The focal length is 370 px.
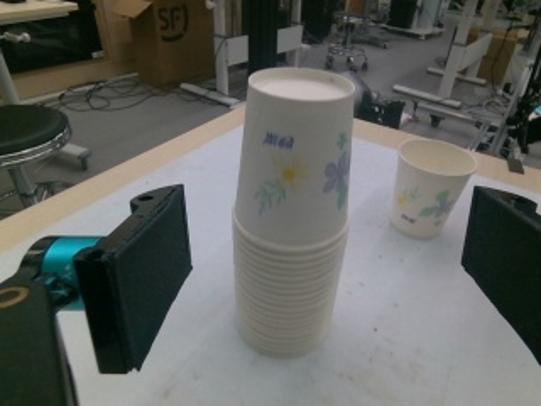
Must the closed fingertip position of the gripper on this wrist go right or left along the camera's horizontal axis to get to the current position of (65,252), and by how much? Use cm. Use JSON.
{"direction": "left", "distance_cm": 6.0}

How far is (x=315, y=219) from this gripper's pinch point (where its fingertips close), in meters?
0.079

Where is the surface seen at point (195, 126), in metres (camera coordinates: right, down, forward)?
(-0.406, -0.420, 2.035)

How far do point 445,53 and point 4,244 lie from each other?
4.109 m

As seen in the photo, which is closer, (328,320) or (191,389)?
(191,389)

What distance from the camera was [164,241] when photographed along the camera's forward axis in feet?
0.296

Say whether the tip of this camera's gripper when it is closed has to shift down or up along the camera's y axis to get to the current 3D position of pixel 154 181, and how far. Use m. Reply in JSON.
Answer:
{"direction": "up", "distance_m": 0.032}

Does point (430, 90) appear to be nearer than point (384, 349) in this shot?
No

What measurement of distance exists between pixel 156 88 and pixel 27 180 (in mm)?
1535

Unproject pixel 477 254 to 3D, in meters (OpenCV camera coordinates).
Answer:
(0.058, 0.014, 0.098)

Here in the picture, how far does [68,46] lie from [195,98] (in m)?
0.829

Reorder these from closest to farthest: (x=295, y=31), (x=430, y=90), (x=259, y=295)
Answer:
(x=259, y=295), (x=295, y=31), (x=430, y=90)

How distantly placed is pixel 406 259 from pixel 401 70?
10.239 ft

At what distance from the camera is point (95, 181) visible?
1.499 ft

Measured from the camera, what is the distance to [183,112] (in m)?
2.191

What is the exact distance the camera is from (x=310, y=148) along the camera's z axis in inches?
6.79

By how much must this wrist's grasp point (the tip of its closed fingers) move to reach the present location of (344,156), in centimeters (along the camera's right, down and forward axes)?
(2.1, -3.1, 7.3)

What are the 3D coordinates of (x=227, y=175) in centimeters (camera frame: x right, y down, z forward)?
(-5.1, -3.4, 44.8)

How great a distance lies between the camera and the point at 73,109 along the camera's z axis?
2.164 m

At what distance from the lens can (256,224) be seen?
201 mm

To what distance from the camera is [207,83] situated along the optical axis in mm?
2539

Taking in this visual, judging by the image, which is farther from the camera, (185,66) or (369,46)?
(369,46)

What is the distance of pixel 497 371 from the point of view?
0.807ft

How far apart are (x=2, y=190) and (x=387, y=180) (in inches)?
62.46

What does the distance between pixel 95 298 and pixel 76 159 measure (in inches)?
69.04

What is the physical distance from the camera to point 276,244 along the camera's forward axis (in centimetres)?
20.0

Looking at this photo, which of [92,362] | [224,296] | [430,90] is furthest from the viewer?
[430,90]
